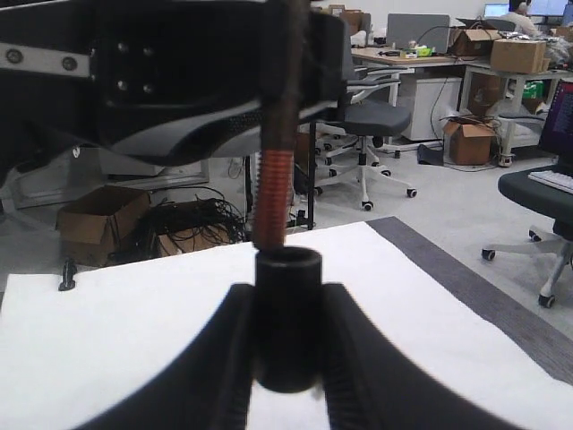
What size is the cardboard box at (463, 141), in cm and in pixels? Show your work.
Physical size: about 33.7 cm
Edge pixels: (445, 137), (489, 148)
Size in pixels = sqrt((489 - 445)^2 + (148 - 137)^2) = 45 px
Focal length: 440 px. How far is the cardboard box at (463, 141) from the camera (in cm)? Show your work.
Depth = focal length * physical size / size in pixels = 440 * 33.7 / 45 = 329.5 cm
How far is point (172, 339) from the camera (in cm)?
56.5
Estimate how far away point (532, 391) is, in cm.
47.8
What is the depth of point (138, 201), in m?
2.211
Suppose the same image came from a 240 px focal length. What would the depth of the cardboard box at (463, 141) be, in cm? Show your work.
Depth = focal length * physical size / size in pixels = 240 * 33.7 / 45 = 179.7 cm
